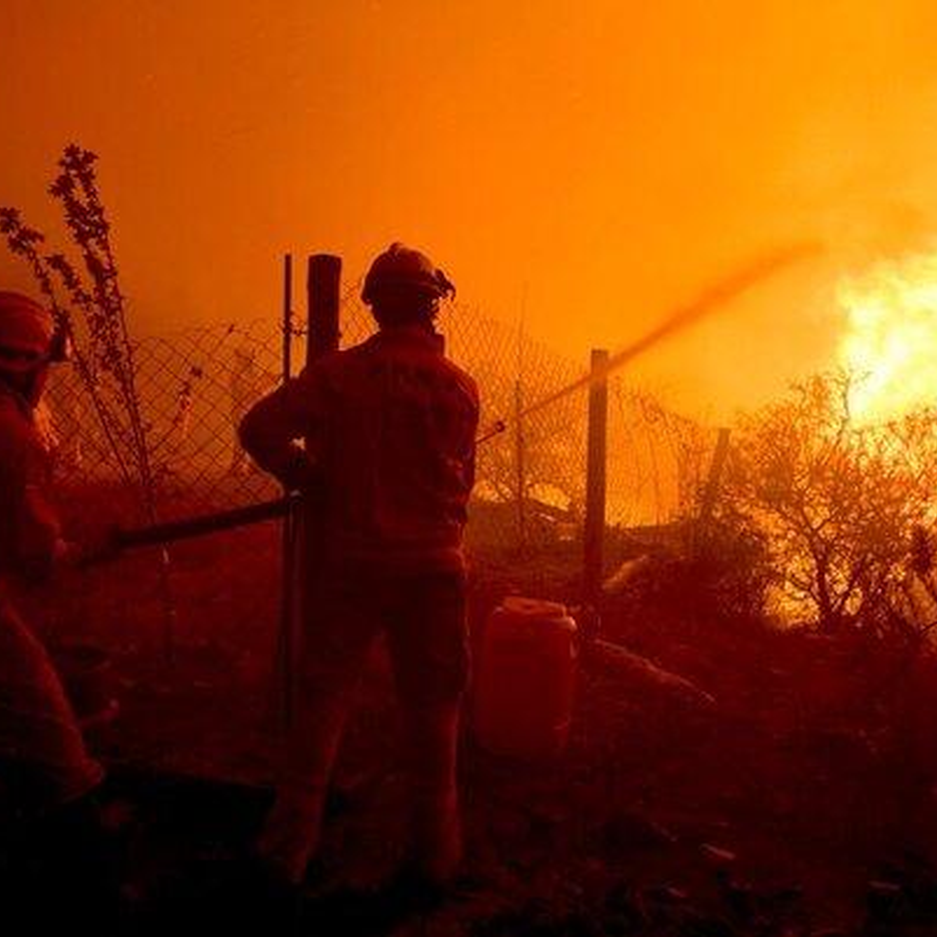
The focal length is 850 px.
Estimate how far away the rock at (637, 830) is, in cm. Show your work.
Edge pixels: (600, 836), (675, 836)
Actual span ~ 31.3 cm
Span in pixels = 675 - 600 = 75 px
Depth = focal length * actual span / span in pixels = 850 * 31.3 / 75 = 354.7 cm
